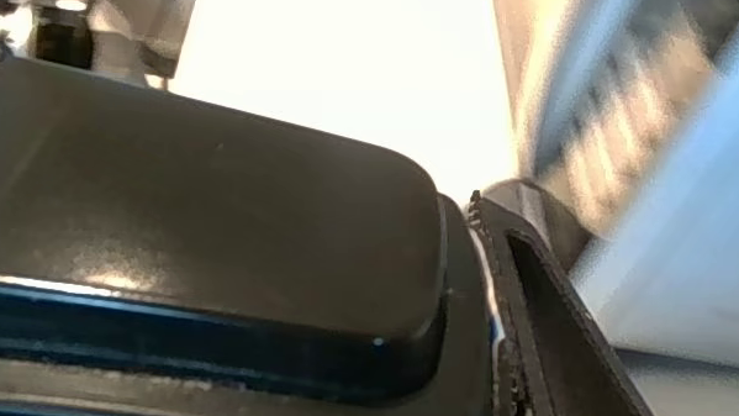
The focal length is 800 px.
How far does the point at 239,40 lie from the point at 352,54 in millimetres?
78

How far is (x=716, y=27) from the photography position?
12.28 inches

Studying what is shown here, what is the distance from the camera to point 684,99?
324 mm

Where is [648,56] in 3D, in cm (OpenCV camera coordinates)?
(12.0, -6.5, 35.7)

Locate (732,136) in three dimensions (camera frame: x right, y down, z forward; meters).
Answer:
(0.140, -0.027, 0.318)

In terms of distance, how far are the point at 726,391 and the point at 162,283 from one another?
0.43 m

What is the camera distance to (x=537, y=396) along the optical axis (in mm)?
83

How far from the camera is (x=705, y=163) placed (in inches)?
12.89

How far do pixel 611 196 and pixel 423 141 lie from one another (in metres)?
0.17

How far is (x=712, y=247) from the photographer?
0.36 meters

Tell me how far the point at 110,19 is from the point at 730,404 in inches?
51.00

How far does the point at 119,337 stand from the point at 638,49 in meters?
0.35

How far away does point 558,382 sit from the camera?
0.287 ft

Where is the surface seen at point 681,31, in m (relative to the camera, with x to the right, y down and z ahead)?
(0.126, -0.071, 0.334)

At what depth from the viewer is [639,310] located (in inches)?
15.43

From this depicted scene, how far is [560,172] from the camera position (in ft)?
1.40

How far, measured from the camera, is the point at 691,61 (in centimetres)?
32.3
